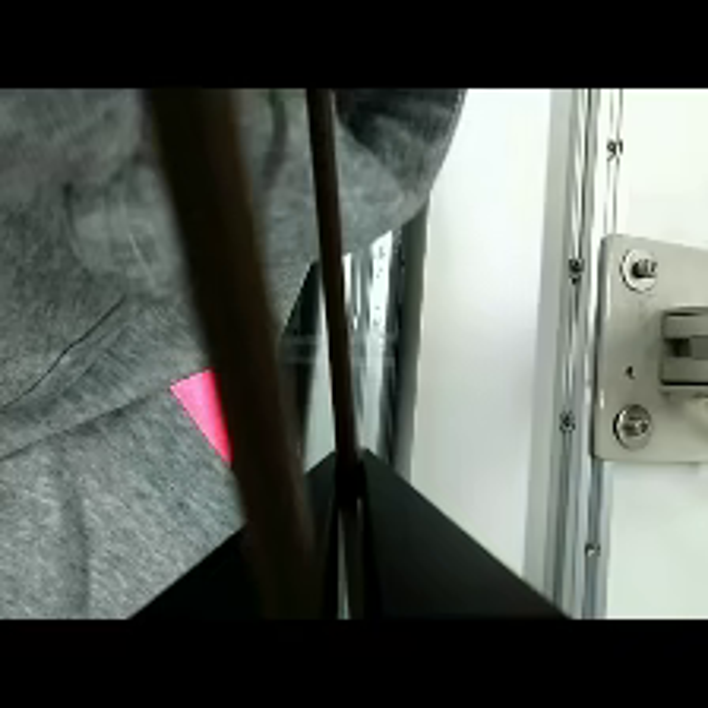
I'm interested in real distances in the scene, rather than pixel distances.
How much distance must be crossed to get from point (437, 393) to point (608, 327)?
0.270 feet

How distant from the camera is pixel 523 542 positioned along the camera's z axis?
0.331m

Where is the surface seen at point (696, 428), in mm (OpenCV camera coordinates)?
(167, 28, 345)

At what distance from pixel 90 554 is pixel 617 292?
0.241 meters

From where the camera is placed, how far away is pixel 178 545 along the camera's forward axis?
276 millimetres

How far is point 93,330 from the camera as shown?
0.226 m

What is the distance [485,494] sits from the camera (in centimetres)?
32.4

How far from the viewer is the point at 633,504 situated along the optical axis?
1.162 feet

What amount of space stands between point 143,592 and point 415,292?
0.513 ft

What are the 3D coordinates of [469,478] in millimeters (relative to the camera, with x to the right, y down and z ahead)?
(59, 48, 321)

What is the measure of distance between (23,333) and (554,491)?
0.229 m

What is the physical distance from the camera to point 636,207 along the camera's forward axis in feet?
1.152

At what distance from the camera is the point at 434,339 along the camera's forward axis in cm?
31.5

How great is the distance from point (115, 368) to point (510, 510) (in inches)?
7.06

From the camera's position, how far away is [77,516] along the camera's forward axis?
0.259m

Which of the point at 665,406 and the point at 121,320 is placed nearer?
the point at 121,320

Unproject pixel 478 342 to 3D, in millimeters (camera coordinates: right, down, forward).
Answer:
(63, -10, 323)

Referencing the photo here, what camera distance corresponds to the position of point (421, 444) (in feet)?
1.027

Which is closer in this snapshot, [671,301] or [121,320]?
[121,320]

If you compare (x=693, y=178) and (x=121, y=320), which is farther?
(x=693, y=178)

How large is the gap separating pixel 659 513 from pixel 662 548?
0.055ft
